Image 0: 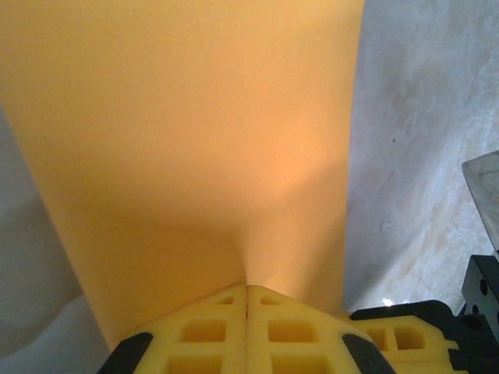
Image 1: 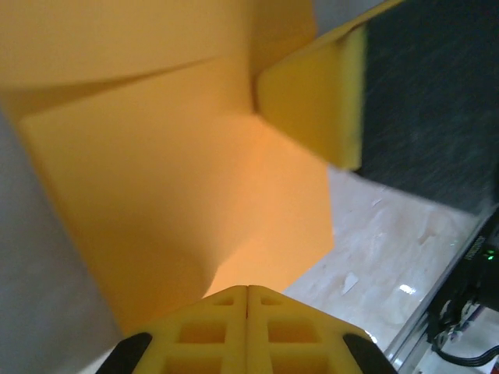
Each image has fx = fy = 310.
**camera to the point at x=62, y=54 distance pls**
The distance from the camera to the point at x=62, y=54 is 6.5 centimetres.

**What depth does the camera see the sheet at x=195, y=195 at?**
The camera is separated from the sheet at x=195, y=195 by 9.4 centimetres.

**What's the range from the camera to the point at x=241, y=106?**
The distance from the camera to the point at x=241, y=106 is 9.7 centimetres.

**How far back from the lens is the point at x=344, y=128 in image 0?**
Relative to the camera, the point at x=344, y=128 in image 0 sits at a depth of 11.6 centimetres.

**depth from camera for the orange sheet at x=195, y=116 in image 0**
The orange sheet at x=195, y=116 in image 0 is at a depth of 7.1 centimetres.

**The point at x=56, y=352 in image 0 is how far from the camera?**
The camera is separated from the point at x=56, y=352 in image 0 by 6.6 centimetres.

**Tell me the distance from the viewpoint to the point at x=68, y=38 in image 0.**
The distance from the camera to the point at x=68, y=38 in image 0 is 5.3 centimetres.

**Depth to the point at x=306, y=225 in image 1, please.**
The point at x=306, y=225 in image 1 appears at a camera distance of 13.2 centimetres.

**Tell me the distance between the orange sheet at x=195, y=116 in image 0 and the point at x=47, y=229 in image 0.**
A straight line from the orange sheet at x=195, y=116 in image 0 to the point at x=47, y=229 in image 0 would be 3.8 centimetres long.

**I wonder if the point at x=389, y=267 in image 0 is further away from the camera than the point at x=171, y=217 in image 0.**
Yes

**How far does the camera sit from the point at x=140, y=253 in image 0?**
The point at x=140, y=253 in image 0 is at a depth of 7.0 centimetres.

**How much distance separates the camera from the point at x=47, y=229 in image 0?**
Along the camera's viewing axis, the point at x=47, y=229 in image 0 is 5.9 centimetres out.

